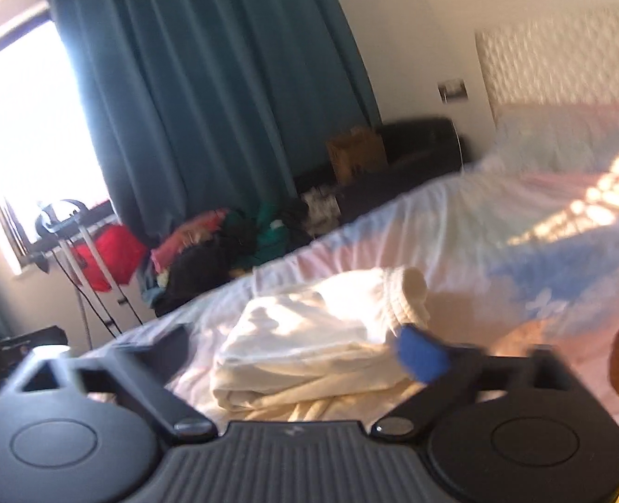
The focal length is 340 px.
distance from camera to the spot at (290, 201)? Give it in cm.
154cm.
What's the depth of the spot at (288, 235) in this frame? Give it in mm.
1327mm.
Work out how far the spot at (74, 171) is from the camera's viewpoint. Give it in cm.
155cm.
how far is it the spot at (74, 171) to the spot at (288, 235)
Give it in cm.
129cm.
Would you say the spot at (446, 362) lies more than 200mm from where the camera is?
No.
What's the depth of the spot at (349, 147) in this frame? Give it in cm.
163cm.
